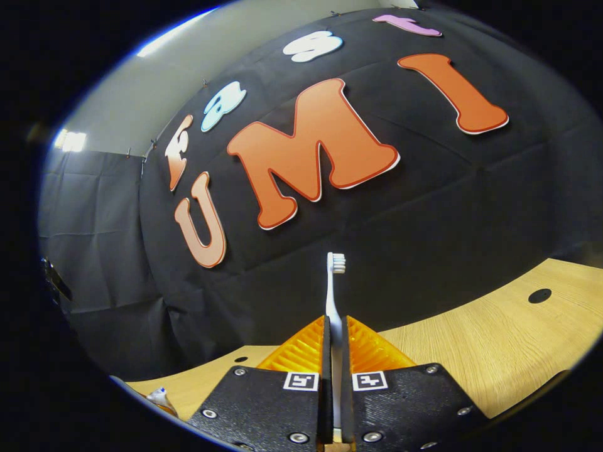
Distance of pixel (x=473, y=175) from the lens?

27.2 centimetres.

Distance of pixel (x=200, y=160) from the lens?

61.5 centimetres.

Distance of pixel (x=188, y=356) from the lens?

55.8 centimetres.

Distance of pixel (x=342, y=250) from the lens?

42.6 centimetres.

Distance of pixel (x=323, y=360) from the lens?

7.8 centimetres.

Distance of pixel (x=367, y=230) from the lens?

39.4 centimetres.

